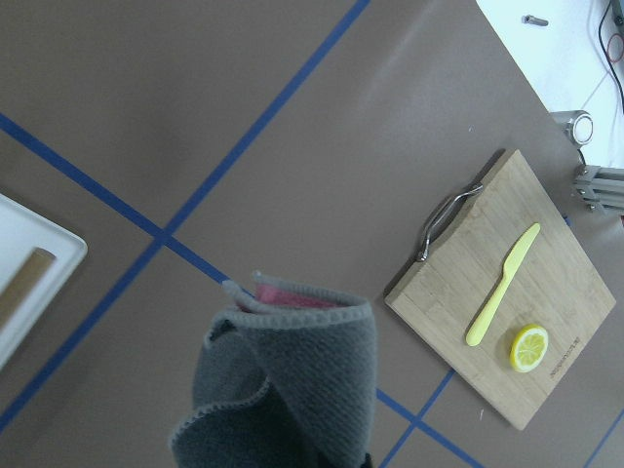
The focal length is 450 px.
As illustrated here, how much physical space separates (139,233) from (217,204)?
74 millimetres

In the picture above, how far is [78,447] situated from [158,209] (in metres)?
0.235

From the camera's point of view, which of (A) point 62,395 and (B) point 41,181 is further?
(A) point 62,395

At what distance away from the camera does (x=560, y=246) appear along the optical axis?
0.606 meters

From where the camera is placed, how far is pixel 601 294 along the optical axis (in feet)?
2.175

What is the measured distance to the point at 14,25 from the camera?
337mm

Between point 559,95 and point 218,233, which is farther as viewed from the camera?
point 559,95

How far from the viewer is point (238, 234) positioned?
43.9 centimetres

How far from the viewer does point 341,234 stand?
19.05 inches

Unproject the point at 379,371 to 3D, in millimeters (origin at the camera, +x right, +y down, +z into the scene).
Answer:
(80, 162, 543)

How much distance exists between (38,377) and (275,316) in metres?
0.367

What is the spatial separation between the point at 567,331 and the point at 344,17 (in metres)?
0.525

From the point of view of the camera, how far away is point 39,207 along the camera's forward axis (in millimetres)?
368

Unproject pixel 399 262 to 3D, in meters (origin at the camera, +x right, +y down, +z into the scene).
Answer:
(0.100, 0.030, 0.521)

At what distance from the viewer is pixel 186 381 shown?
449 millimetres

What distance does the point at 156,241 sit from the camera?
410 millimetres

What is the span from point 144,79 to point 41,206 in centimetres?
13.4

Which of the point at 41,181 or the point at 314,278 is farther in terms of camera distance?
the point at 314,278

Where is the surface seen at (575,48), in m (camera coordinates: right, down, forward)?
(0.380, -0.272, 0.652)

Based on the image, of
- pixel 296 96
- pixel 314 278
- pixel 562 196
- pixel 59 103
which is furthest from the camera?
pixel 562 196

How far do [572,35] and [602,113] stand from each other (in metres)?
0.132

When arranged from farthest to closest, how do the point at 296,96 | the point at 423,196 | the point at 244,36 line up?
the point at 423,196, the point at 296,96, the point at 244,36

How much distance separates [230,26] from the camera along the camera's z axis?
0.397m
